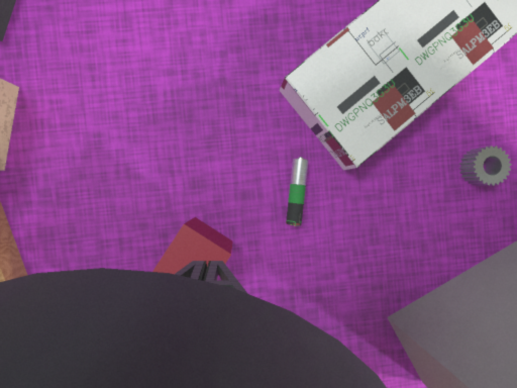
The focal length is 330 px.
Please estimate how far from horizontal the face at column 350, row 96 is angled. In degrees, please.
around 0°
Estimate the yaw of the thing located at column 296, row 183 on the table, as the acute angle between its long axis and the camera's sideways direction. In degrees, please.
around 84°
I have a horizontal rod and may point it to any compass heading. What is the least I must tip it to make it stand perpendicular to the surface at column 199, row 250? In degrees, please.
around 90°
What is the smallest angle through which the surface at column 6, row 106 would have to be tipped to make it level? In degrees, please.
around 90°
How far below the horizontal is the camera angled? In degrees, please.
around 87°
